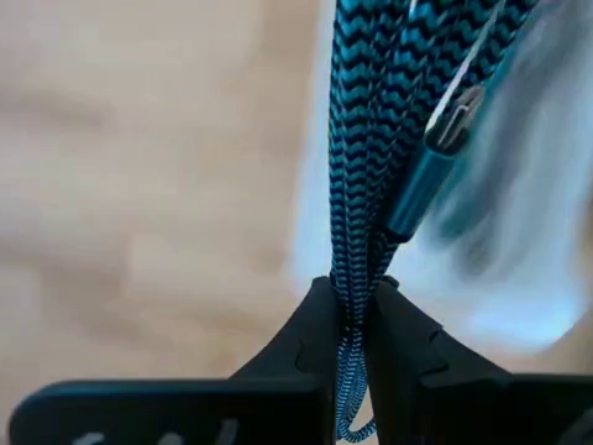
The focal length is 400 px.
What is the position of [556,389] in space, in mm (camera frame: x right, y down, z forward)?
(23, 15, 34)

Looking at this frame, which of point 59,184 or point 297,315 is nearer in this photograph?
point 297,315

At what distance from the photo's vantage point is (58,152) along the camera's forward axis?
0.31 m

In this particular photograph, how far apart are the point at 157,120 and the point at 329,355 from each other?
26.4 centimetres

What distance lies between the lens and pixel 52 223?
1.058ft

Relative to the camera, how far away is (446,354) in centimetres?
6.4

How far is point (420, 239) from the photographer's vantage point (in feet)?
0.86

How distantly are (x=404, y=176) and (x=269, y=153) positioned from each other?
20.5 cm

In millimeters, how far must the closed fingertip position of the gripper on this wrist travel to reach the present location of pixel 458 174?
173

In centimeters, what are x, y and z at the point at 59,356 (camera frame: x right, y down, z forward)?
(-20.2, 11.5, 34.7)

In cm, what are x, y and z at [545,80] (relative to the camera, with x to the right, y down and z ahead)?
(14.8, -8.4, 23.0)

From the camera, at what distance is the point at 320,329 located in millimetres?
74

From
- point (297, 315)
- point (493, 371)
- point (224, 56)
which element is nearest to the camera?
point (493, 371)

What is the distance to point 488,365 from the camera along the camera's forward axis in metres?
0.06

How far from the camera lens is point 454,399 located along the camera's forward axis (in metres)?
0.05

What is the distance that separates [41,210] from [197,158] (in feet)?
0.46

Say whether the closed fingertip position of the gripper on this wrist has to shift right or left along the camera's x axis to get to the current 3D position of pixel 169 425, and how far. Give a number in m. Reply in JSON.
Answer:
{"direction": "left", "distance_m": 0.027}

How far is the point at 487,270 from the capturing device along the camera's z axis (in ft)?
0.85

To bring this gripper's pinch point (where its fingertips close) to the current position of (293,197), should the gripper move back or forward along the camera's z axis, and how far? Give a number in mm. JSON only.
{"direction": "forward", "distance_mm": 171}

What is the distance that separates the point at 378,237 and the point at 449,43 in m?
0.04

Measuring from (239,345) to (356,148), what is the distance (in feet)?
0.87

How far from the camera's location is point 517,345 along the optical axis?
0.27 meters

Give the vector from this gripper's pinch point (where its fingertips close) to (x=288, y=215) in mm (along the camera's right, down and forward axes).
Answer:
(-20, -24, 175)

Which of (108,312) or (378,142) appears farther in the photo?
(108,312)

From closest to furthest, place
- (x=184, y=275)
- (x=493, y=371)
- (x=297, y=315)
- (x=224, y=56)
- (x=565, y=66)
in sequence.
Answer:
(x=493, y=371), (x=297, y=315), (x=565, y=66), (x=224, y=56), (x=184, y=275)

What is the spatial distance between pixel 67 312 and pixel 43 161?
0.405 ft

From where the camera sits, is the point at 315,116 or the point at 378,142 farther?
the point at 315,116
